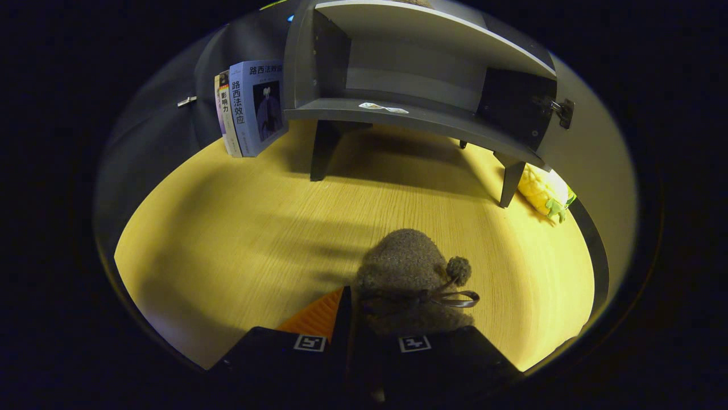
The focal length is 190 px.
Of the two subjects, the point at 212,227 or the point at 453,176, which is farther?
the point at 453,176

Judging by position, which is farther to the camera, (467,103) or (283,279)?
(467,103)

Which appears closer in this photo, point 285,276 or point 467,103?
point 285,276

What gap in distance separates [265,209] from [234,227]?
5.2 centimetres

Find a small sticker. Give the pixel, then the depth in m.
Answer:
(376, 106), 0.183 m

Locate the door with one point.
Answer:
(591,154)

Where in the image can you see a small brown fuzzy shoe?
(404, 267)

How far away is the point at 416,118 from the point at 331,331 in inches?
8.30

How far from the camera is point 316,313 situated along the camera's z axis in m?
0.097

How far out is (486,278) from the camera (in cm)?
17.5

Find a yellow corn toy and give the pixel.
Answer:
(546,193)

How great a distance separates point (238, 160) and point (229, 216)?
0.177m

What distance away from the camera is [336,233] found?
0.203 metres

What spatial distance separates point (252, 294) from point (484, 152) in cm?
57.5

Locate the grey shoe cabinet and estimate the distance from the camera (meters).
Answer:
(409, 117), 0.163 meters

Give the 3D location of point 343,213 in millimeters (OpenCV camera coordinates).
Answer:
(-30, 2, 224)

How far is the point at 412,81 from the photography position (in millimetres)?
334

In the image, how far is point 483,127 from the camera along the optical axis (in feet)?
0.687

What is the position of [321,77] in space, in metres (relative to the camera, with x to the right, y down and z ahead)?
(-0.072, -0.239, 0.206)

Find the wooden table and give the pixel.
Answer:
[239, 239]

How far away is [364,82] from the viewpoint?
35.1cm

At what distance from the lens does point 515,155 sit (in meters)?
0.170

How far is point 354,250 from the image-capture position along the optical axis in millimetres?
191
